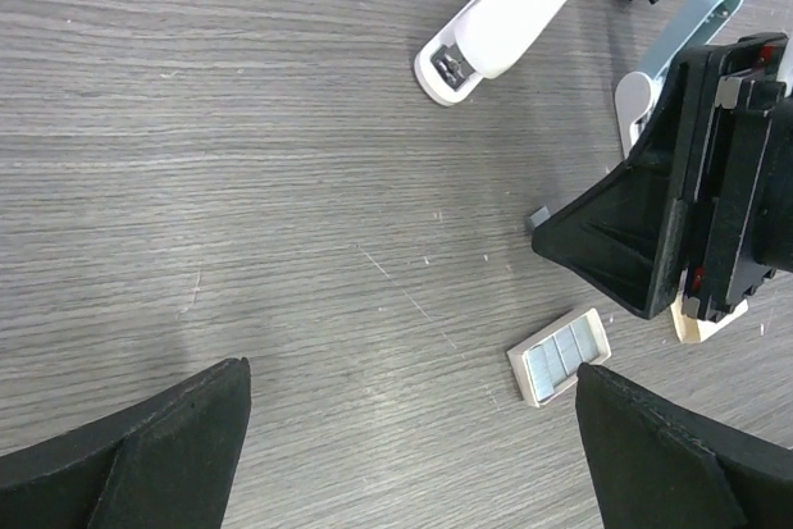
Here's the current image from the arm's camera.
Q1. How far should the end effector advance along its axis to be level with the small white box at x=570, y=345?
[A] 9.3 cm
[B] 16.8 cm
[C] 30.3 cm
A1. [A]

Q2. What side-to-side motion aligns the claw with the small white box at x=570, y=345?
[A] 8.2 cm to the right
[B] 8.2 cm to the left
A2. [A]

